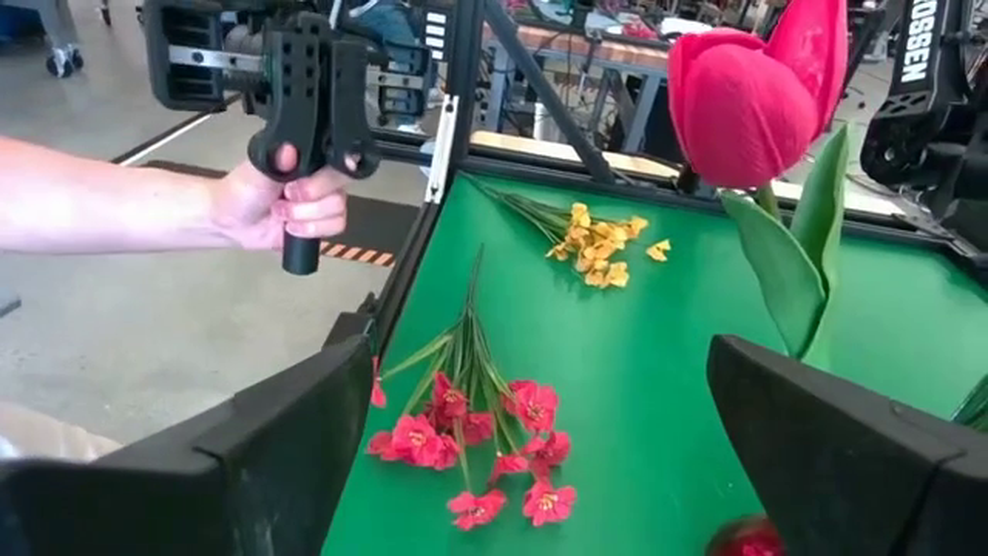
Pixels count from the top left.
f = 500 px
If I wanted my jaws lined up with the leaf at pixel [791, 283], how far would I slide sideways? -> 3.5 inches to the right
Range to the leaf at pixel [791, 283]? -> approximately 6.5 inches
